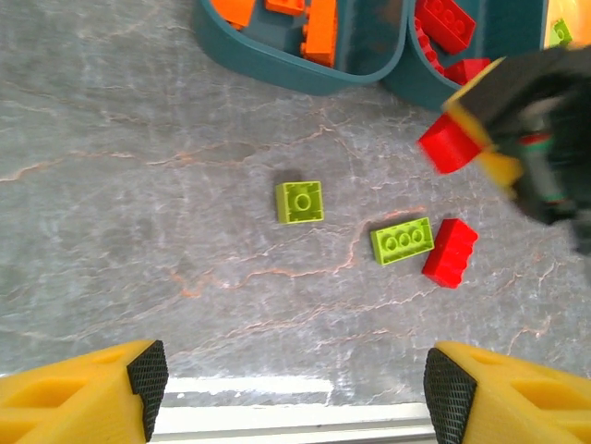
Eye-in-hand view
**To get to the green square brick located at (298, 198), what vertical direction in the photo does the orange brick located at (319, 46) need to move in?**
down

**Should the gripper translate right or left in the image frame to increase separation from the orange brick located at (319, 46)?**
left

